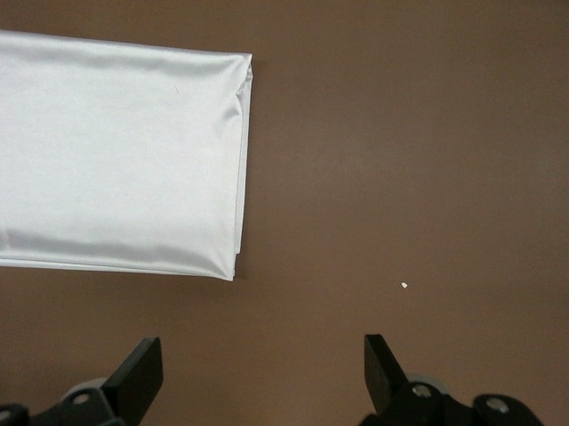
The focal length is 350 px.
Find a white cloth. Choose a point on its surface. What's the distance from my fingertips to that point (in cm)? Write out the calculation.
Where the fingertips would meet: pixel (263, 339), depth ~ 16.4 cm
White cloth: pixel (116, 151), depth ~ 52.7 cm
Ahead = object depth - fingertip depth = 52.7 - 16.4 = 36.3 cm
Right of the fingertips ~ -25.1 cm
Down from the fingertips ~ -15.7 cm
Straight-line distance = sqrt(ahead**2 + right**2 + down**2) = sqrt(36.3**2 + (-25.1)**2 + (-15.7)**2) = 46.8 cm
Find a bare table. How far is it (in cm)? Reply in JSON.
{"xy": [400, 134], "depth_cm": 55.4}
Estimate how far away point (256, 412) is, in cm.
57.4
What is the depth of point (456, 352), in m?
0.59
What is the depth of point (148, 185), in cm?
53.3
